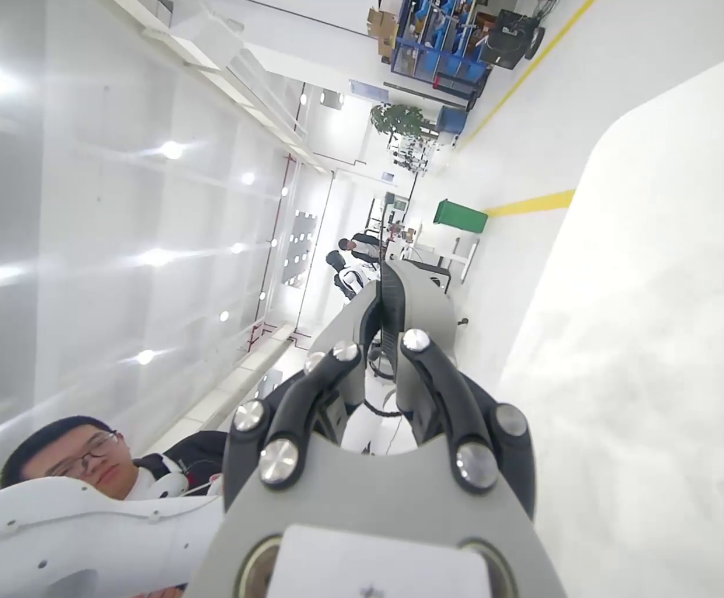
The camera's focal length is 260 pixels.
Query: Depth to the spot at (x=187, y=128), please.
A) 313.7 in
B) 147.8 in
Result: B)
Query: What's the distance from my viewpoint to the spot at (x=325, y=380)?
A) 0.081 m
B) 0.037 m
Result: A)
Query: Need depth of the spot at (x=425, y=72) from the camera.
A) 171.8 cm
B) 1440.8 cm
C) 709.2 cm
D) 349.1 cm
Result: D)
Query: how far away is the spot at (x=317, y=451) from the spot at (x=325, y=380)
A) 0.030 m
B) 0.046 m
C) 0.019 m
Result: C)
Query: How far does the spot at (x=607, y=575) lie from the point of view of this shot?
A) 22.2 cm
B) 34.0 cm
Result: A)
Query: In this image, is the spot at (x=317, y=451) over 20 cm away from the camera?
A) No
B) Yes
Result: A)
